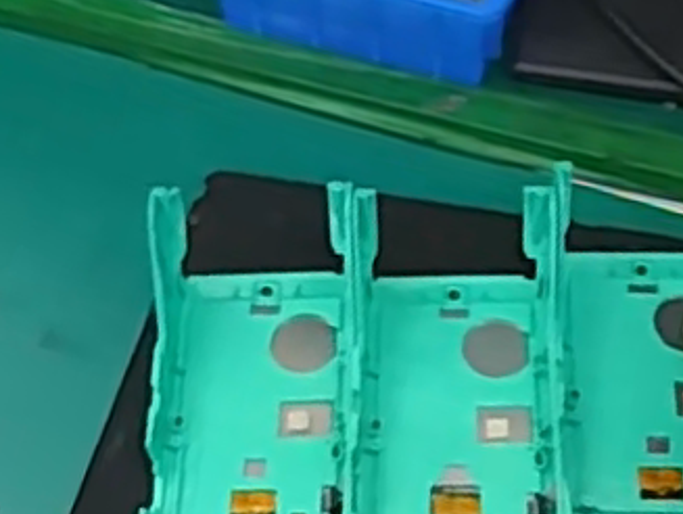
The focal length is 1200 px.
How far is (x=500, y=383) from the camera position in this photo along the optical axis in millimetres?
461

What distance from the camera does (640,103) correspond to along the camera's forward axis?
0.53 m

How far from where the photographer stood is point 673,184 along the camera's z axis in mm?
504

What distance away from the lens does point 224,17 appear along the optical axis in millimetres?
573

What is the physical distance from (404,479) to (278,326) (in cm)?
8.3

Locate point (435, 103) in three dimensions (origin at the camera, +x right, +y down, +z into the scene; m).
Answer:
(0.043, -0.070, 0.543)

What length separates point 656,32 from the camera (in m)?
0.54

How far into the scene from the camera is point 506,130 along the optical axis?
525 mm

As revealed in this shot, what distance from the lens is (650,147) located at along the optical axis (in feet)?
1.69

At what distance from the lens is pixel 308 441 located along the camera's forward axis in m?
0.46

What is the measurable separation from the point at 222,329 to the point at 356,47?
0.16m

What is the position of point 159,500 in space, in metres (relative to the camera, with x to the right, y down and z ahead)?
(-0.066, 0.089, 0.445)

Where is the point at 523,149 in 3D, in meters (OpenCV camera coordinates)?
(0.080, -0.047, 0.521)

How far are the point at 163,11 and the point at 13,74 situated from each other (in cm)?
26.0

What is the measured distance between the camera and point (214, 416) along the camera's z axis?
0.46 metres

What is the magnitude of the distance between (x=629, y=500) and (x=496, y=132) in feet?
0.58
